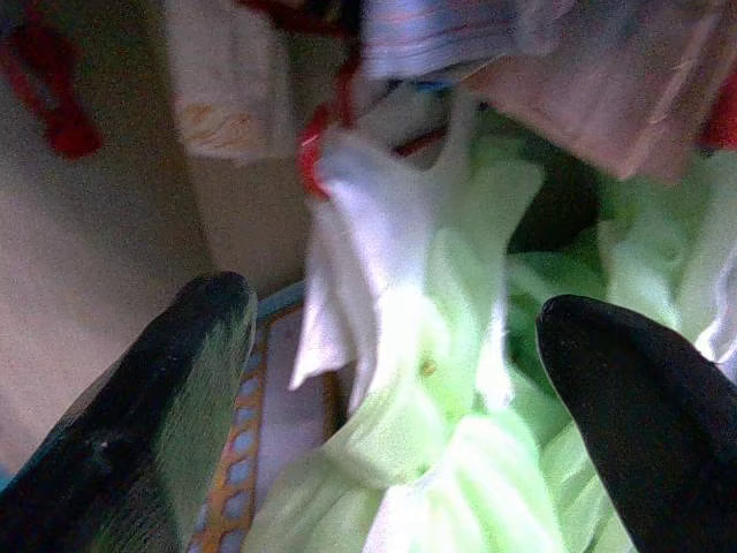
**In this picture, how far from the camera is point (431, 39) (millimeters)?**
About 133 mm

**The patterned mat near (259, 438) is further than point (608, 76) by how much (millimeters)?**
About 430 mm

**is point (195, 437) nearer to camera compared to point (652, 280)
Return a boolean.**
True

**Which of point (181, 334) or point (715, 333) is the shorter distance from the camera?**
Point (181, 334)

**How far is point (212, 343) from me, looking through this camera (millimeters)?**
About 75 mm

